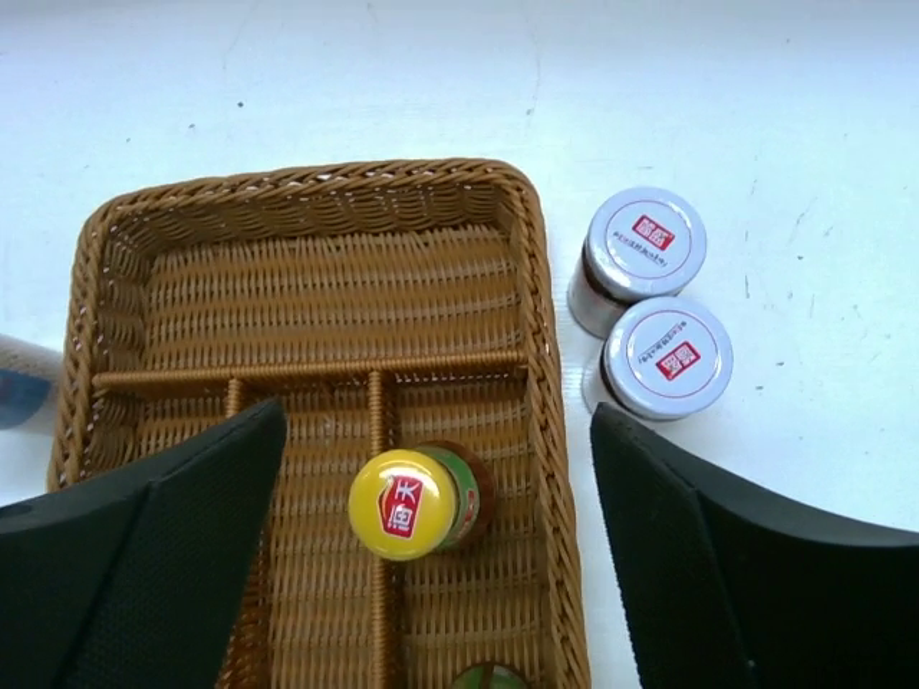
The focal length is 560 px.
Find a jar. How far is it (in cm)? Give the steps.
Pixel: (642, 251)
Opposite edges: (600, 208), (655, 296)
Size in the image = √((655 - 600)² + (296 - 208)²) = 104 px
Physical size ≈ 5.6 cm
Distance = focal length × physical size / size in the image = 560 × 5.6 / 104 = 30.2 cm
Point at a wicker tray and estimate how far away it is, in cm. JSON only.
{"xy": [371, 294], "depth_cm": 39.0}
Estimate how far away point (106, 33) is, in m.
0.464
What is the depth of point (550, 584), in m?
0.290
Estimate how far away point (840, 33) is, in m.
0.419
